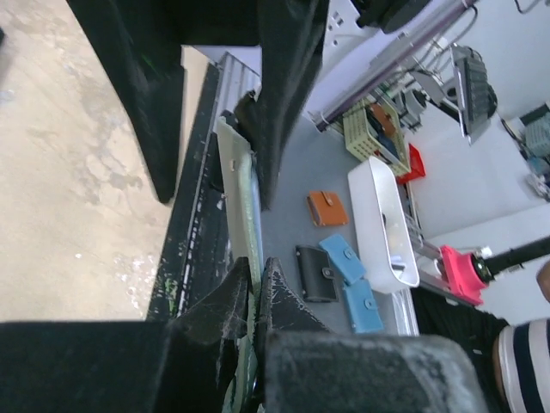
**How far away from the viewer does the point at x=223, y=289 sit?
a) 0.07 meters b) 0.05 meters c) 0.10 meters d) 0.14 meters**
c

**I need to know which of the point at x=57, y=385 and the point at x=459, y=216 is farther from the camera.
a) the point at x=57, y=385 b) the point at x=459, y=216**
b

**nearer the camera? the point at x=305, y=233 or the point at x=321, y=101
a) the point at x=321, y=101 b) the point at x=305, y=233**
b

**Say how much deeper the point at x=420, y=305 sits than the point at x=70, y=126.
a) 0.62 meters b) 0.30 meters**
a

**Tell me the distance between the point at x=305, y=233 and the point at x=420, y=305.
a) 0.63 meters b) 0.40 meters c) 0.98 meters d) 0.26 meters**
a

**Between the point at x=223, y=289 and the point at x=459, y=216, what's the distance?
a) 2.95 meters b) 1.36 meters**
a

